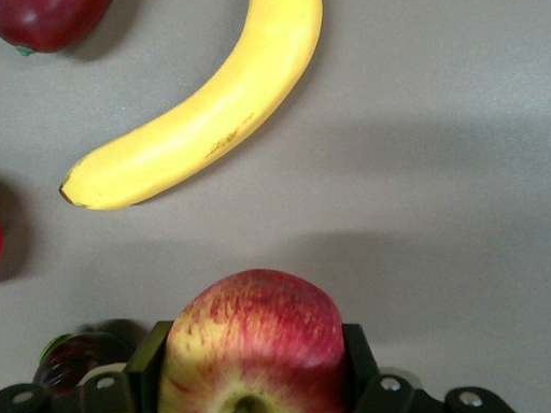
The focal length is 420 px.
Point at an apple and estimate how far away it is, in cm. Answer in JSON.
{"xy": [253, 382], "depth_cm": 12.3}
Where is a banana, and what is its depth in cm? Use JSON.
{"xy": [147, 160], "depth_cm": 21.2}
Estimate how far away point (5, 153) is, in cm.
25.3
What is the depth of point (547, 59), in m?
0.231
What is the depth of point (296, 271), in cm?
25.5
